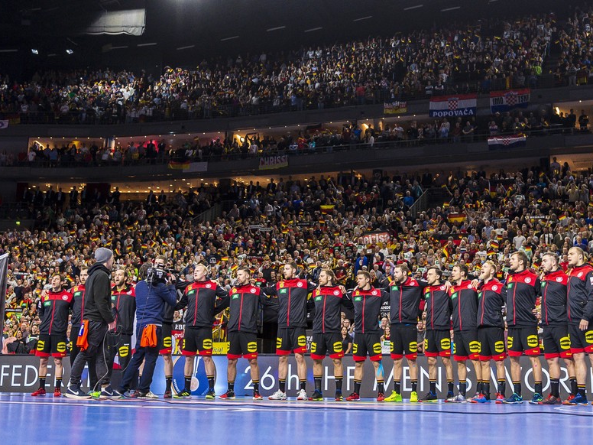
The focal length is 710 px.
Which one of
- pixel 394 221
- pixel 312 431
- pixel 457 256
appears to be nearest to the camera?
pixel 312 431

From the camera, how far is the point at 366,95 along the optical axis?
42.6m

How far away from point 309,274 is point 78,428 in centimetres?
1671

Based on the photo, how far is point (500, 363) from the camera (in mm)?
13068

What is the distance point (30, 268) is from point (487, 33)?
29901 millimetres

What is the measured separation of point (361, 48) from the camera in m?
47.3

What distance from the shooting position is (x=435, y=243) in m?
27.9

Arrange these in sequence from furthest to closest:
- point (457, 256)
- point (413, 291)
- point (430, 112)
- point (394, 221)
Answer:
point (430, 112) → point (394, 221) → point (457, 256) → point (413, 291)

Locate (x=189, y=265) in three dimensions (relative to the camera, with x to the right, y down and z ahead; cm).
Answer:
(-395, 160, 2648)

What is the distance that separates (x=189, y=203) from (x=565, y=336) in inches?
1265

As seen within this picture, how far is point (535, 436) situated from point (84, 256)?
87.8 feet

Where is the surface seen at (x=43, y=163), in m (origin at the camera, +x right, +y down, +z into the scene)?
(-16.55, -3.87, 46.70)

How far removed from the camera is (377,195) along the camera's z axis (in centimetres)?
3590

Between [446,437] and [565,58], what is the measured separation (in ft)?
120

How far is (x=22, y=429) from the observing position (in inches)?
281

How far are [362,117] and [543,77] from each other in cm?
1041

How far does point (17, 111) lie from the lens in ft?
158

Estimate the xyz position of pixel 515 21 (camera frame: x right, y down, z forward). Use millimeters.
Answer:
(13776, -12670, 44901)

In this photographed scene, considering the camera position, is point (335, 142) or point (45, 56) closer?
point (335, 142)

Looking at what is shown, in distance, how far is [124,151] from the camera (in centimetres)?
4784

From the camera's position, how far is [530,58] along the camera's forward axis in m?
39.7

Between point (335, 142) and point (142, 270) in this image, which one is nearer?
point (142, 270)
